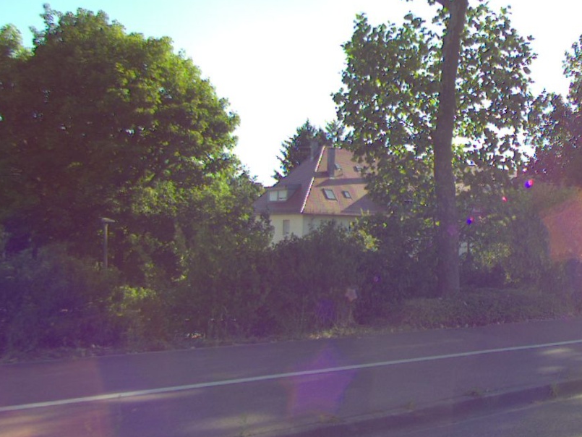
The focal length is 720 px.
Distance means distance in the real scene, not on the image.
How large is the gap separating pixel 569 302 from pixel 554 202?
7.25 feet

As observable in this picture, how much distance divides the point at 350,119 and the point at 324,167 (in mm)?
54719

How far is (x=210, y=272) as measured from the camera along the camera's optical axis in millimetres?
10779

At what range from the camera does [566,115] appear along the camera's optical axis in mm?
46630

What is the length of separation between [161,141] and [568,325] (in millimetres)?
26288

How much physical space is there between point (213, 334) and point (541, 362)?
495 centimetres

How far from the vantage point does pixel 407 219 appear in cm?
1256

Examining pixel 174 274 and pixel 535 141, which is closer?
pixel 174 274

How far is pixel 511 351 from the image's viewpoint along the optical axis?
886 centimetres

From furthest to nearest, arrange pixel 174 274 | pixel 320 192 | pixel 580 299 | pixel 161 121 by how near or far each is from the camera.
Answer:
pixel 320 192, pixel 161 121, pixel 580 299, pixel 174 274

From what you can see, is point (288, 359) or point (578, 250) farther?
point (578, 250)

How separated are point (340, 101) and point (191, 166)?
20536 mm

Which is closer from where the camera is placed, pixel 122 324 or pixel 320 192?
pixel 122 324

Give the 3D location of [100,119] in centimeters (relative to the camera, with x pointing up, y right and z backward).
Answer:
(383, -758, -3082)

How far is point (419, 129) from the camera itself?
14150mm

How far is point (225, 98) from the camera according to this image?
3175cm

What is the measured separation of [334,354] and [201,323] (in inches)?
117

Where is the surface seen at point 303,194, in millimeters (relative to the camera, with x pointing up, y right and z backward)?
(2048, 1186, -63863)

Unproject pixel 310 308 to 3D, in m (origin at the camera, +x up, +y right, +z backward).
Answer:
(-1.31, 0.31, -10.89)

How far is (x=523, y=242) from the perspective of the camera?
15388 millimetres

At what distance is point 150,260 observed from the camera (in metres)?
11.4

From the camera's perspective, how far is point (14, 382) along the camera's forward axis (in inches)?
271

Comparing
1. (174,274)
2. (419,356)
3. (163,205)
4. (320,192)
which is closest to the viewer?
(419,356)
